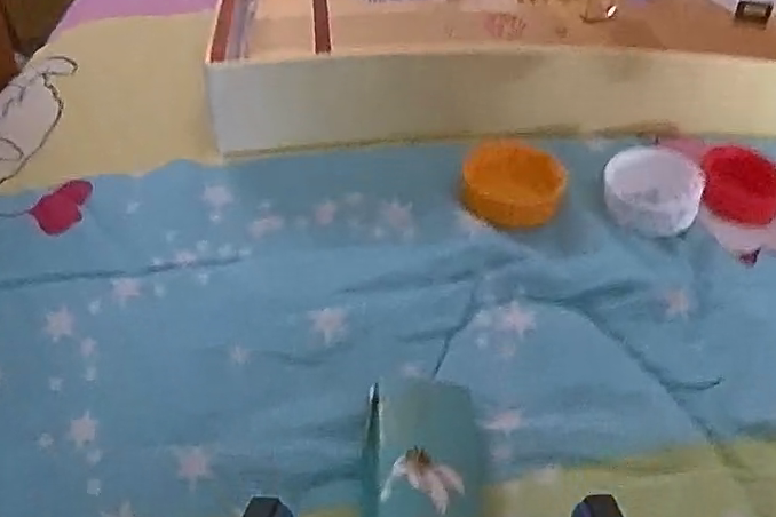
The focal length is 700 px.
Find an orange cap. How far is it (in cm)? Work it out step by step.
Pixel: (514, 182)
Edge pixels: (462, 173), (562, 198)
Size in the image = sqrt((562 - 462)^2 + (198 - 173)^2) = 103 px
Real size: about 3.0 cm
Depth = focal length * real size / size in the image = 700 * 3.0 / 103 = 20.4 cm
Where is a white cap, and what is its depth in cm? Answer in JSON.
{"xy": [655, 190], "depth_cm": 20.4}
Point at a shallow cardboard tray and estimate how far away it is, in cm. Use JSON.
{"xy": [559, 97], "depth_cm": 22.2}
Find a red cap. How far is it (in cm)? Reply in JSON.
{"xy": [743, 185], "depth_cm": 21.7}
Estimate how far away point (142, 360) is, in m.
0.158
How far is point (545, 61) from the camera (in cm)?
21.1
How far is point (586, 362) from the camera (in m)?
0.169
